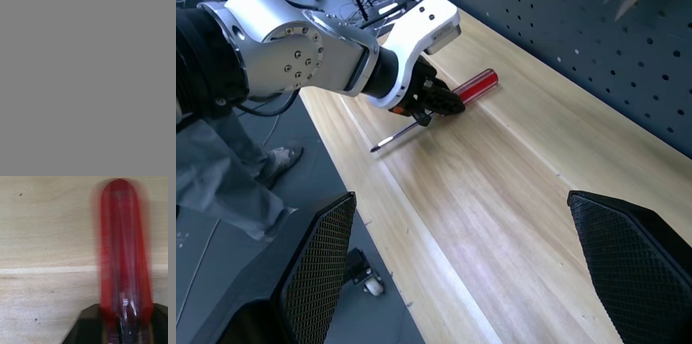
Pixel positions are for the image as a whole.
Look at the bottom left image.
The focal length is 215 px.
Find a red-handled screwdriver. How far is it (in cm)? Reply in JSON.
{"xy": [125, 279], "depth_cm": 9.1}
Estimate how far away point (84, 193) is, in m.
0.12
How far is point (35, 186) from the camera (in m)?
0.12
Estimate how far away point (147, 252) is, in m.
0.11
